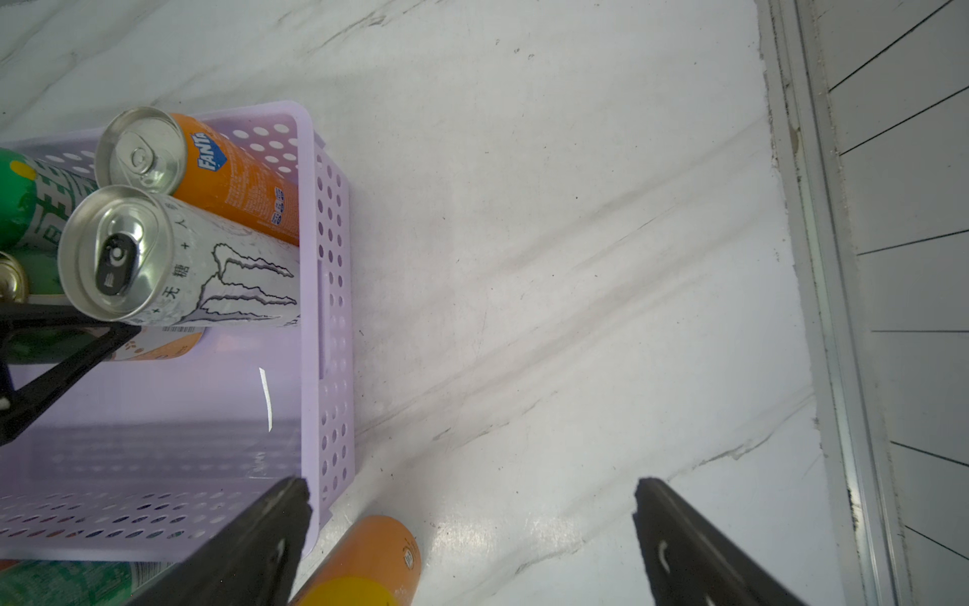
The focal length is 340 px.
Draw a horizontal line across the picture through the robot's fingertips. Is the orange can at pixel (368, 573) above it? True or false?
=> False
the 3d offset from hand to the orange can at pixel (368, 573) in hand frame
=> 62 millimeters left, 135 millimeters down and 50 millimeters forward
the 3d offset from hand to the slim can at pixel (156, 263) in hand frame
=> 134 millimeters left, 38 millimeters up and 71 millimeters forward
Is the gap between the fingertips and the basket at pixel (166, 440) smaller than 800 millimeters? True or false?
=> True
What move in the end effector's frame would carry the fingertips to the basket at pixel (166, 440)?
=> 264 millimeters left, 141 millimeters down and 147 millimeters forward
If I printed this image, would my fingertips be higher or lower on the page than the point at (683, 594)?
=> Higher
